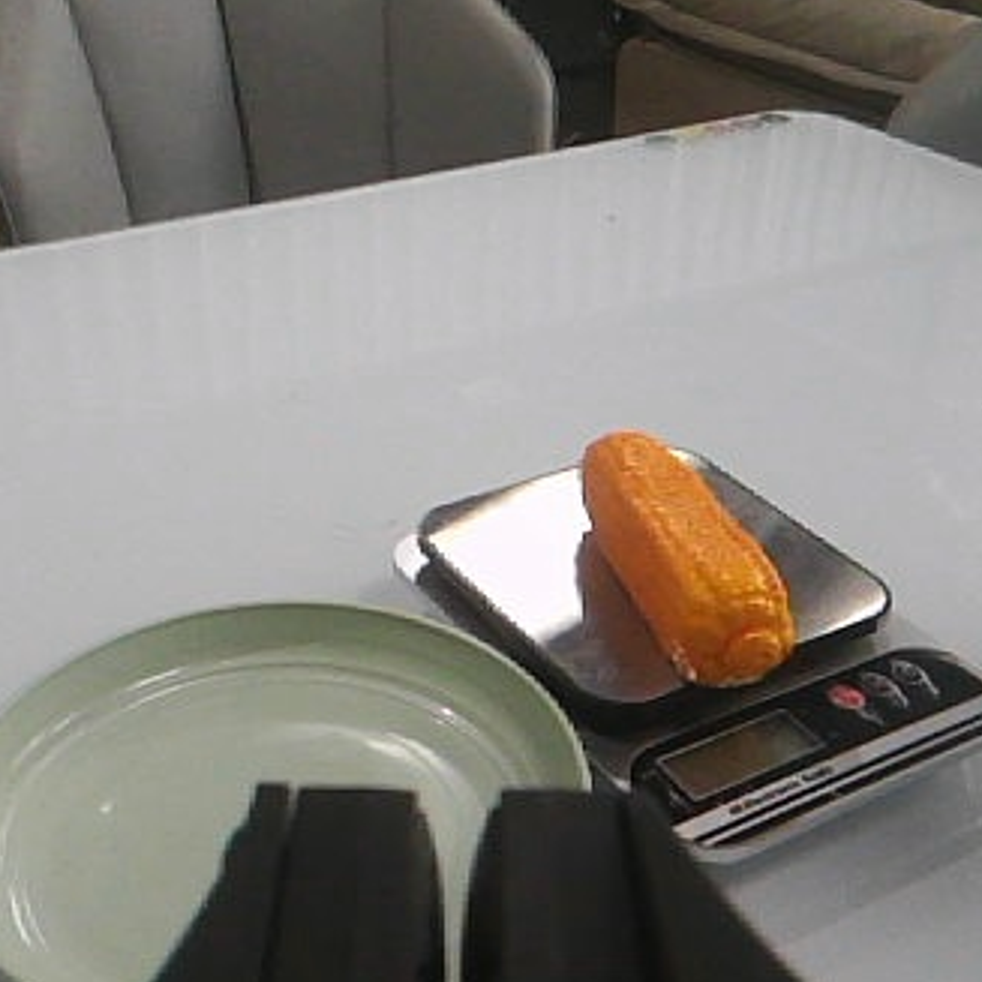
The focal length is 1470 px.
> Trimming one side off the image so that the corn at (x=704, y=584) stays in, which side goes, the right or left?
left
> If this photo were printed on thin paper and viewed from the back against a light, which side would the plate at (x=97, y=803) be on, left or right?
right
